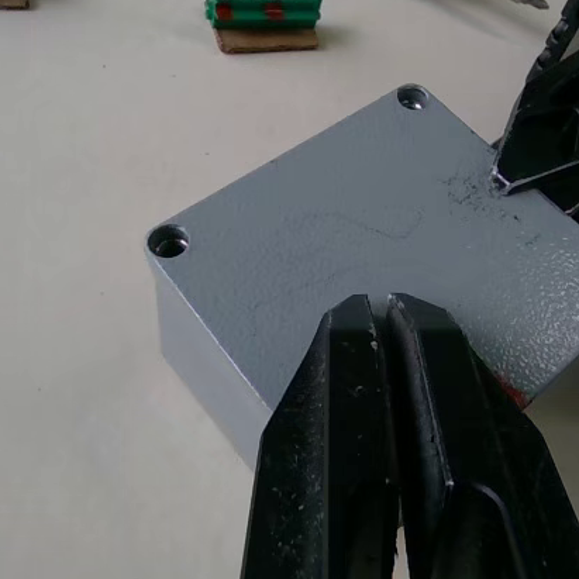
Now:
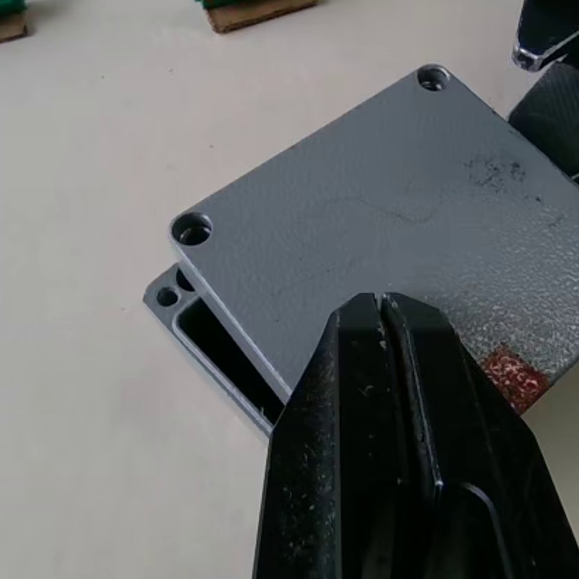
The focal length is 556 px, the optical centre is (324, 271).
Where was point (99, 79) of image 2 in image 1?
[98, 68]
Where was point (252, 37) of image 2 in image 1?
[255, 63]
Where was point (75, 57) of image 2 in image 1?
[76, 41]
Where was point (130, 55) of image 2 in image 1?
[133, 53]
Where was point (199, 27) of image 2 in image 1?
[205, 43]
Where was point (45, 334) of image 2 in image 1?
[9, 308]
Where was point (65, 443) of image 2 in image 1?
[17, 425]
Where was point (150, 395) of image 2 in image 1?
[116, 386]
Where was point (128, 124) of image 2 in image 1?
[124, 117]
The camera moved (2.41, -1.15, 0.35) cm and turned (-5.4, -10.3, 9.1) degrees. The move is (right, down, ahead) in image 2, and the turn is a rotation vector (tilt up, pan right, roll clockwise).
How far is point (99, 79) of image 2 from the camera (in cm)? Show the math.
In image 1: (98, 68)
Lens distortion: small
Without the rotation = (98, 68) rotated by (5.4, 10.3, -9.1) degrees = (170, 51)
Disparity in x = 170 - 99 = 71 px
Pixels from centre = 170 - 324 = -154 px
Depth = (focal length * move right - pixels from centre * move ahead) / disparity = (556 * 2.41 - (-154) * 0.35) / 71 = (1339.96 - (-53.9)) / 71 = 1393.86 / 71 = 19.6 cm
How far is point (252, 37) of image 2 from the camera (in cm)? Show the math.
In image 1: (255, 63)
Lens distortion: small
Without the rotation = (255, 63) rotated by (5.4, 10.3, -9.1) degrees = (317, 10)
Disparity in x = 317 - 252 = 65 px
Pixels from centre = 317 - 324 = -7 px
Depth = (focal length * move right - pixels from centre * move ahead) / disparity = (556 * 2.41 - (-7) * 0.35) / 65 = (1339.96 - (-2.45)) / 65 = 1342.41 / 65 = 20.7 cm
